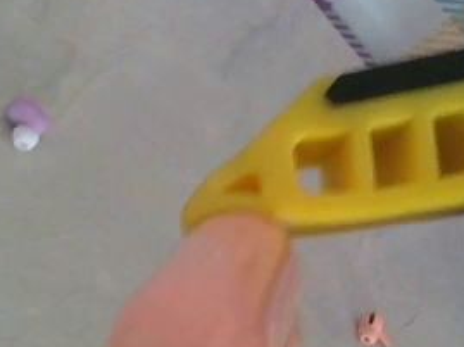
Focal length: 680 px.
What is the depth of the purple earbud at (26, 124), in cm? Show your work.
Physical span ≈ 2.6 cm
Endpoints: (26, 99), (26, 151)
Span in the image = 151 − 99 = 52 px
Depth = focal length × physical span / span in the image = 680 × 2.6 / 52 = 34.0 cm
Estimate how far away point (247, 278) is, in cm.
9.4
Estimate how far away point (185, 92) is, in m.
0.445
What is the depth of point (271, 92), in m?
0.518
